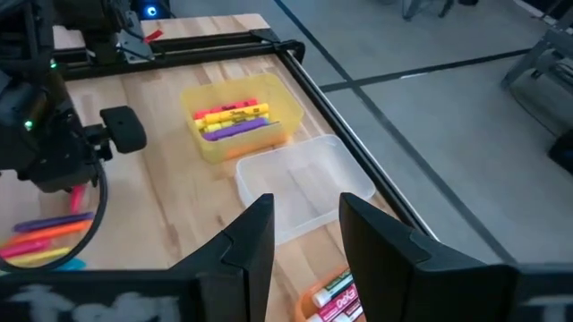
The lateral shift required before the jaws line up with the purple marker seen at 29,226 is 0.336 metres left.
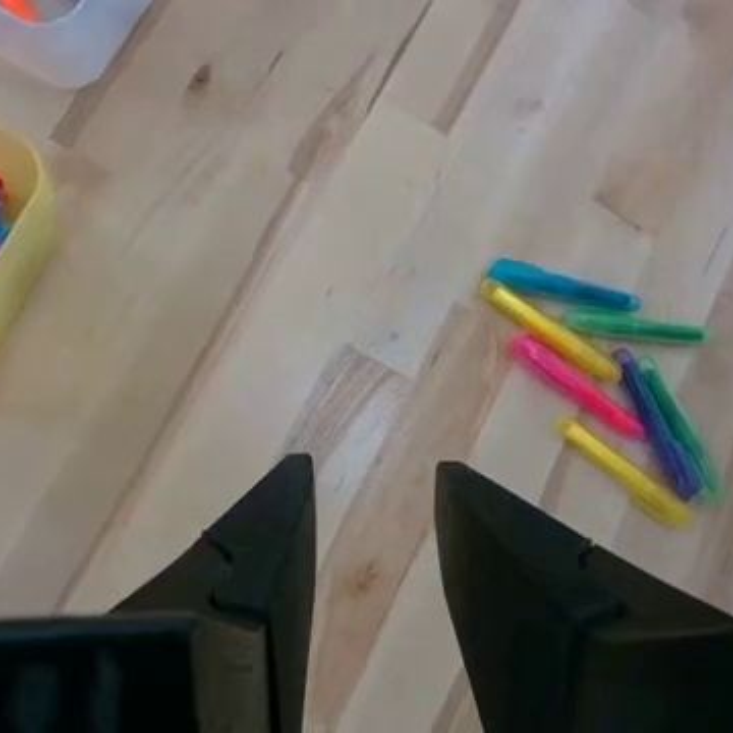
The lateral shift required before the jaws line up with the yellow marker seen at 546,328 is 0.106 metres right.
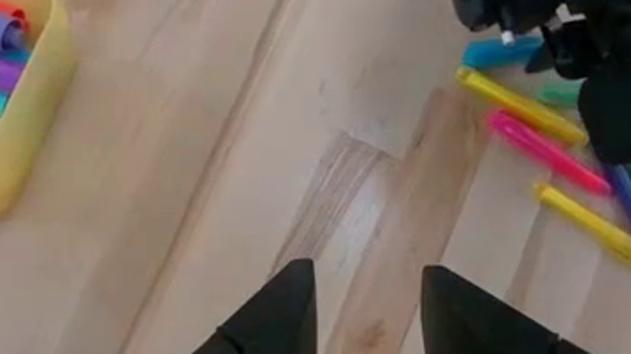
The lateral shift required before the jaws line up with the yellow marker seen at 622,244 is 0.165 metres right.
